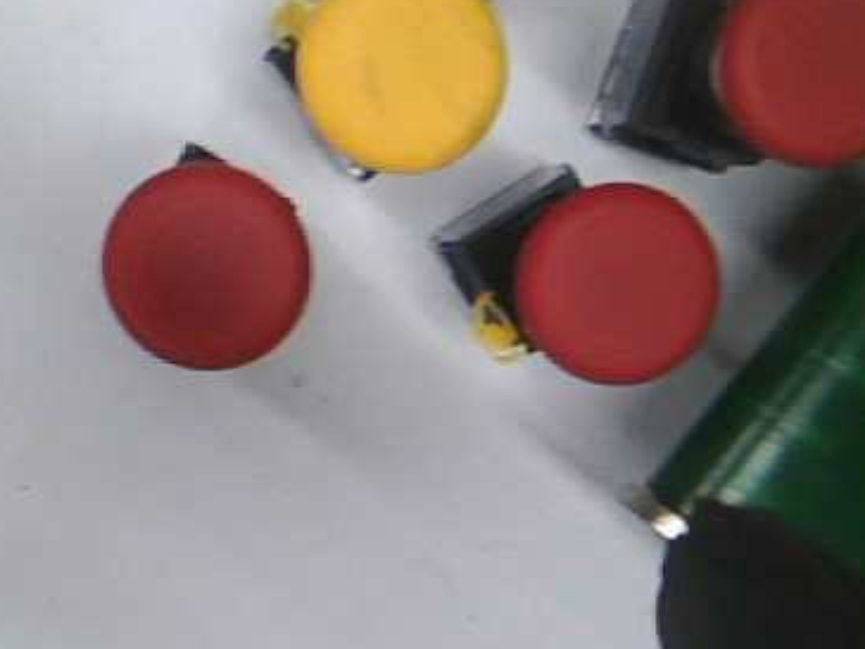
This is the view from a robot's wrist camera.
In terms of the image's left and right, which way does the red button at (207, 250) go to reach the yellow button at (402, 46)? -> Right
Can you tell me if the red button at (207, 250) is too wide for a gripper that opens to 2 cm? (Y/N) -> Y
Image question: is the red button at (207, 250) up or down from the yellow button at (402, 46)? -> Down
